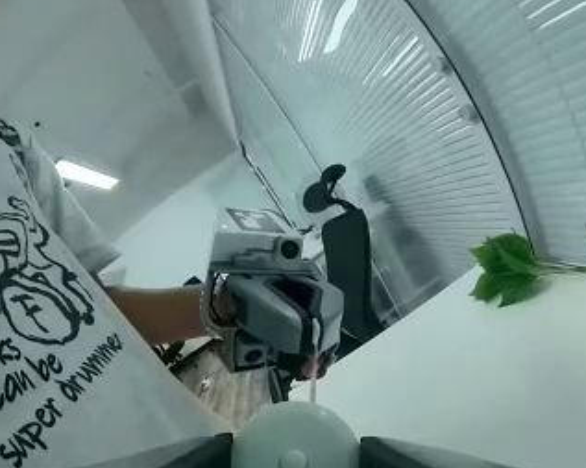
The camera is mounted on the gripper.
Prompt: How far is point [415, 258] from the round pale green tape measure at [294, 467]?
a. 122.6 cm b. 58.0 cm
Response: a

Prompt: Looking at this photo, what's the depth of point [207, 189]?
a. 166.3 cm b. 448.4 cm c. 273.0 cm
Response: b

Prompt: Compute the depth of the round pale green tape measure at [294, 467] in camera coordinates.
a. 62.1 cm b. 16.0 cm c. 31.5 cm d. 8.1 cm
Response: d

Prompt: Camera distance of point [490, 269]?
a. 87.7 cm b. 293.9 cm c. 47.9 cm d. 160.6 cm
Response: c

